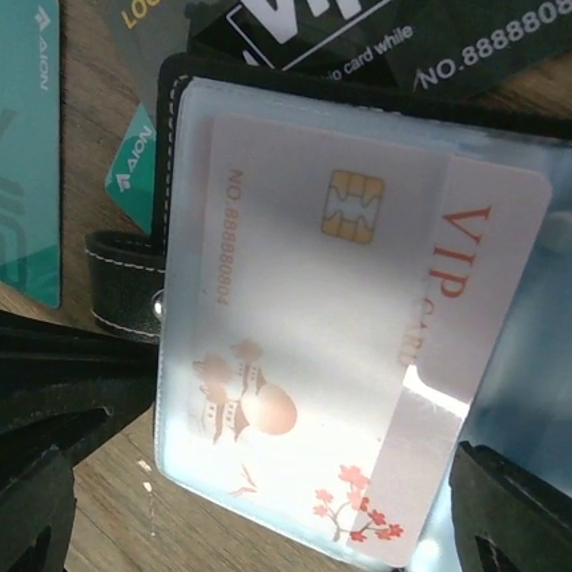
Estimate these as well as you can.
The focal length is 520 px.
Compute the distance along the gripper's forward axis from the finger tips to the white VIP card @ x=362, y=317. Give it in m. 0.009m
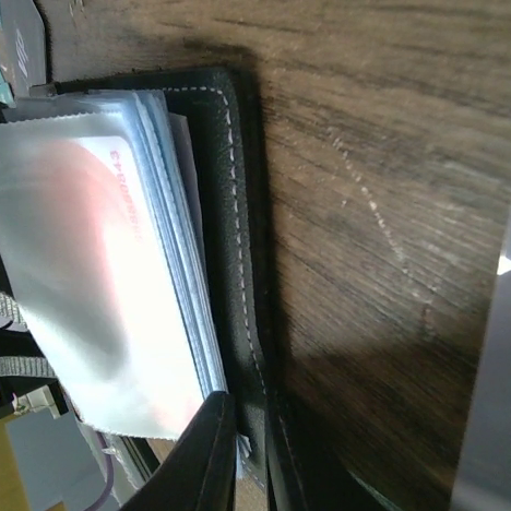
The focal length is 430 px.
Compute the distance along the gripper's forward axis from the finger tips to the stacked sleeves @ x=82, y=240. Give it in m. 0.018m
